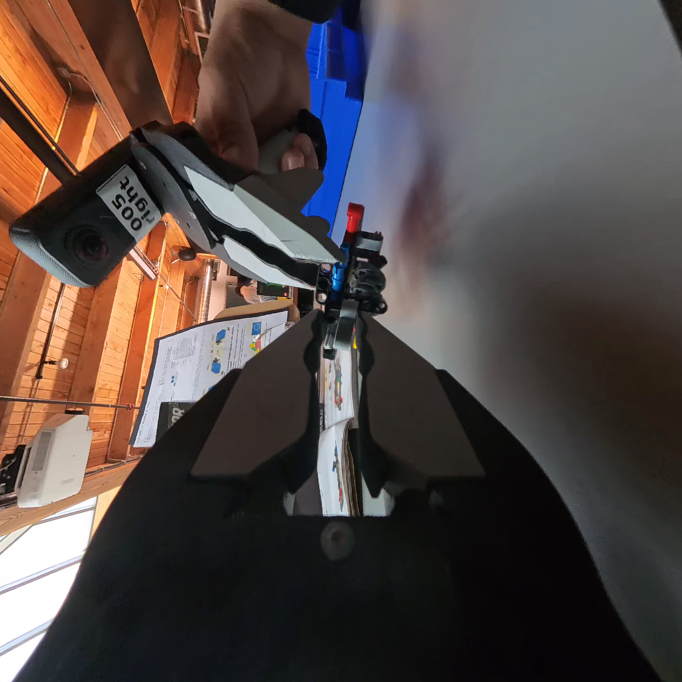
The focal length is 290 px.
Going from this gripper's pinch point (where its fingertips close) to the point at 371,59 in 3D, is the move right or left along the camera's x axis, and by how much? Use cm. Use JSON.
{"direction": "right", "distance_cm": 3.6}

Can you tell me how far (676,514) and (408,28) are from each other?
1.089 ft

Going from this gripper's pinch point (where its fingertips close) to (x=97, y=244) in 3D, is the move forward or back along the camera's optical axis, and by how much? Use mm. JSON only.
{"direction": "forward", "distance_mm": 24}

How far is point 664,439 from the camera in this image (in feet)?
0.209

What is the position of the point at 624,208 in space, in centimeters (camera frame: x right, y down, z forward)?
(7.3, -3.4, 7.4)

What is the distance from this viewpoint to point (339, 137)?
39.8 cm

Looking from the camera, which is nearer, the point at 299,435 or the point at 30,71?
the point at 299,435

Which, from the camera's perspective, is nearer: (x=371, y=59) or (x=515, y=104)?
(x=515, y=104)

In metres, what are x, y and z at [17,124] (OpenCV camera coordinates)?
(-2.783, -1.865, 2.465)

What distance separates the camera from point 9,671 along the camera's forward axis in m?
3.610

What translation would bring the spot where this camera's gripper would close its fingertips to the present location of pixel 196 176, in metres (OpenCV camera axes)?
(-0.077, -0.073, 0.001)

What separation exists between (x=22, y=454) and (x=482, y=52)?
372.4 centimetres

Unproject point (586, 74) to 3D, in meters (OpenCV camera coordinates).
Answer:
(0.074, -0.080, 0.086)

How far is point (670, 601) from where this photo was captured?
6.1cm

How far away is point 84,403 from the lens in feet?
11.424

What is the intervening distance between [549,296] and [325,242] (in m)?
0.096

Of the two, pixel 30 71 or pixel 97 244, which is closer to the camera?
pixel 97 244

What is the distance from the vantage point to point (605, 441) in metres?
0.075

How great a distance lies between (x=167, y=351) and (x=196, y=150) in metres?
0.749

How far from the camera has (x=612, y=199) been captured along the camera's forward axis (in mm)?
77

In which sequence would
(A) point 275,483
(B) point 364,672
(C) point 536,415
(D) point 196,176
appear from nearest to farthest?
1. (B) point 364,672
2. (A) point 275,483
3. (C) point 536,415
4. (D) point 196,176

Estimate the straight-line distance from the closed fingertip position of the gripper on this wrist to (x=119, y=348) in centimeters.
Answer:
617.3

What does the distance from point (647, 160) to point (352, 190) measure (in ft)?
1.224

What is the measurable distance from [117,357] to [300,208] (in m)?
6.110

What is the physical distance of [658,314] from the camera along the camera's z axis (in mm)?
66

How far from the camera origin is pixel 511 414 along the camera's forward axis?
10.6 cm

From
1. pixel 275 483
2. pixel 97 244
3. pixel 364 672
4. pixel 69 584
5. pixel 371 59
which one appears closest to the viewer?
pixel 364 672
